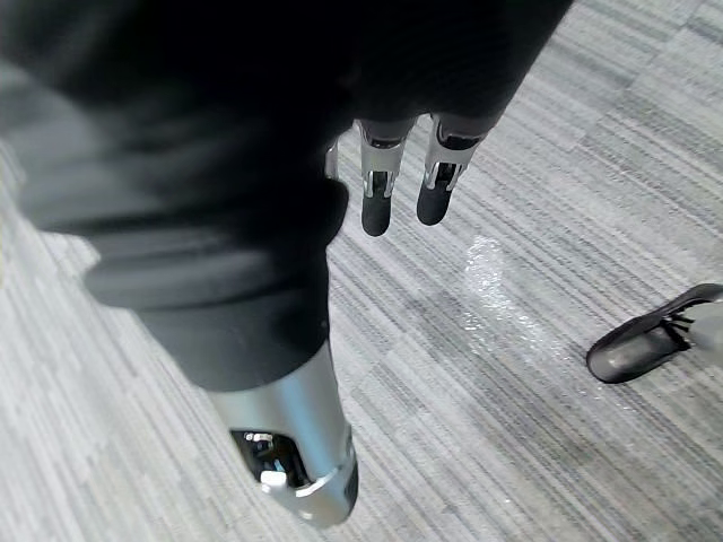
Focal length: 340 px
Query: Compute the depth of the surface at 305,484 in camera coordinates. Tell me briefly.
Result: Looks like 79 millimetres.
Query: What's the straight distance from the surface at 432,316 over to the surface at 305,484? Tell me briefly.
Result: Approximately 506 millimetres.
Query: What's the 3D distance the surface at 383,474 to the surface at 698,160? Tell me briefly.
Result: About 652 millimetres.
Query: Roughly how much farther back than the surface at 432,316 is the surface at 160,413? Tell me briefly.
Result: Close to 209 millimetres.
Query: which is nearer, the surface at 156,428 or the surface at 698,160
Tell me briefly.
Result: Looks like the surface at 698,160.
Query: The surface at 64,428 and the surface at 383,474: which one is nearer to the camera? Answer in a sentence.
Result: It looks like the surface at 383,474 is nearer.
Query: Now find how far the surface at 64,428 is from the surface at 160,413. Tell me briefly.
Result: About 500 millimetres apart.
